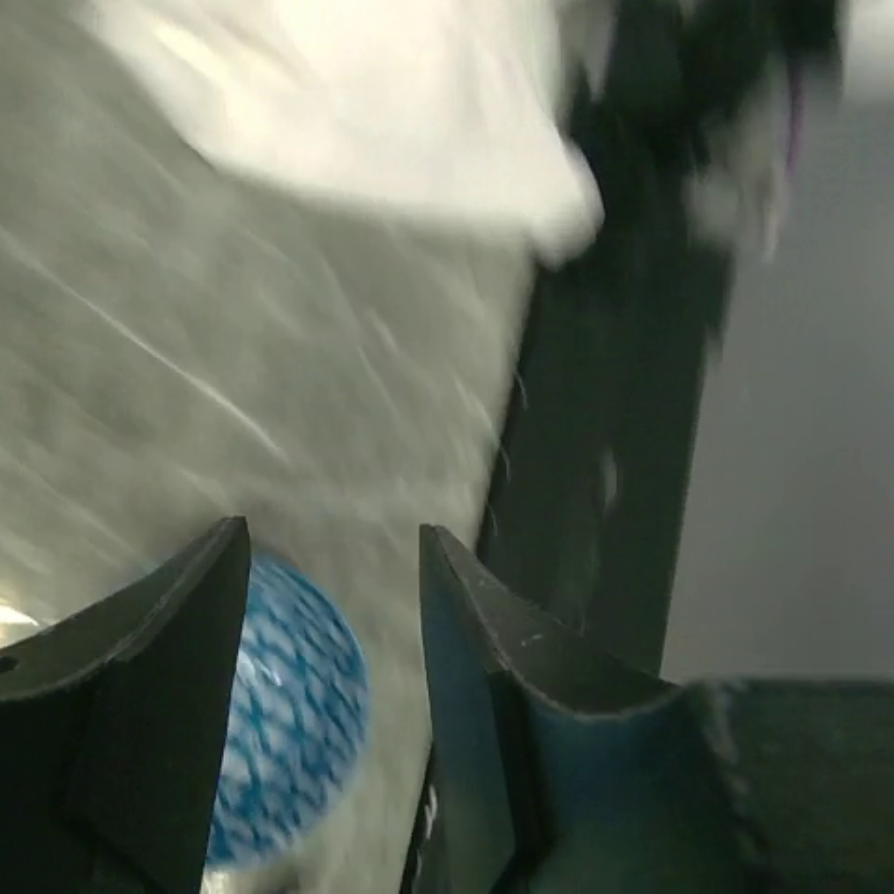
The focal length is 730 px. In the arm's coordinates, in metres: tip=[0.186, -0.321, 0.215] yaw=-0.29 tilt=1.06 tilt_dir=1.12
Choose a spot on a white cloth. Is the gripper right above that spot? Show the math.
White cloth: at (392, 107)
Going straight down, the gripper lands at: (226, 553)
Gap right in the picture ≈ 0.073 m
Gap up in the picture ≈ 0.234 m
Picture right, in the arm's axes = (cos(yaw), sin(yaw)) = (cos(-0.29), sin(-0.29)) = (0.958, -0.286)
Picture up, in the arm's axes = (-sin(yaw), cos(yaw)) = (0.286, 0.958)
Move = gap right × picture right + gap up × picture up = 0.073 × (0.958, -0.286) + 0.234 × (0.286, 0.958) = (0.137, 0.203) m
New position = tip + move = (0.186, -0.321) + (0.137, 0.203) = (0.323, -0.118) m
Length of the move = √(0.137² + 0.203²) = 0.245 m
Lined up (within 0.02 m)? 0.245 ≥ 0.02, so no
